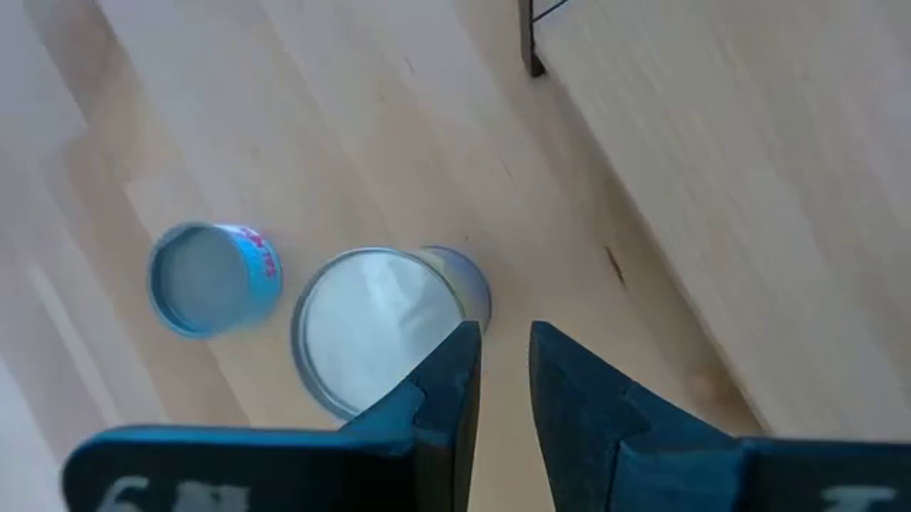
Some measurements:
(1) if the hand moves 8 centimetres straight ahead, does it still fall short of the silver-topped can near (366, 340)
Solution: no
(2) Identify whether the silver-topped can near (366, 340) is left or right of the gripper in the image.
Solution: left
